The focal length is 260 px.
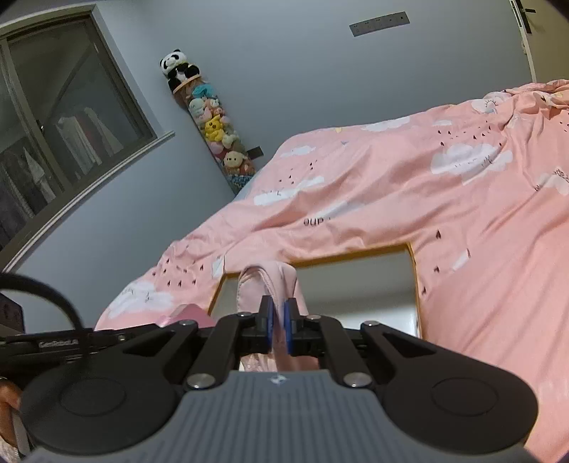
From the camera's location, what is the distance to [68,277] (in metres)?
1.028

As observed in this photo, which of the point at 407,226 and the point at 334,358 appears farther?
the point at 407,226

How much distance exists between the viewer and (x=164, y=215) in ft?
5.374

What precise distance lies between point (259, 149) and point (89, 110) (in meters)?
1.383

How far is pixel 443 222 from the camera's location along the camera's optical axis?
0.420 meters

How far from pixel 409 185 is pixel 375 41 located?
147.7 centimetres

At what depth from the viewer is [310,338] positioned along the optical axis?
0.310 ft

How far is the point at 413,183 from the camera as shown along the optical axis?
0.502m

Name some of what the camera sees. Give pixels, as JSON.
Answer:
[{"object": "backpack", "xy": [270, 285]}, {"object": "glass-front wardrobe", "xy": [53, 135]}]

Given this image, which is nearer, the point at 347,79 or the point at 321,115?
the point at 347,79

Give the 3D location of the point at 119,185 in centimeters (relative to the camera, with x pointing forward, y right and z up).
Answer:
(136.2, -96.5, 33.0)

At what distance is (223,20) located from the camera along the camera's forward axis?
4.692 ft

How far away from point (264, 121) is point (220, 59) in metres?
0.621

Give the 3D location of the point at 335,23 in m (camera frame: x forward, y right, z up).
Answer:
(1.305, 0.362, 1.434)

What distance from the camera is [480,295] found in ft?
0.769

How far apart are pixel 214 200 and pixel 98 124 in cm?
109.2

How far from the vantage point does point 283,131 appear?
6.369 ft

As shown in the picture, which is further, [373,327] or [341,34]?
[341,34]
